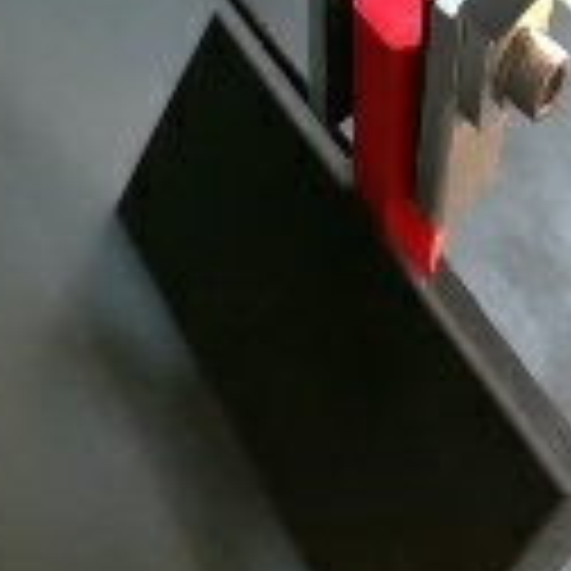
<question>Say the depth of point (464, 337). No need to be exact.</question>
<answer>approx. 13 cm</answer>
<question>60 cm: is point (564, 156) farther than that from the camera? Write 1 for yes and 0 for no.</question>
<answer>0</answer>
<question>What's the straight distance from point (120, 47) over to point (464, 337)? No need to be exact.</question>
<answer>approx. 19 cm</answer>
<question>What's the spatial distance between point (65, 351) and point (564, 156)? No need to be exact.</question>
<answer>approx. 36 cm</answer>
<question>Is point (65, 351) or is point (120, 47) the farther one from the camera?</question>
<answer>point (120, 47)</answer>
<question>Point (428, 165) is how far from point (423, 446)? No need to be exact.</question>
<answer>approx. 4 cm</answer>
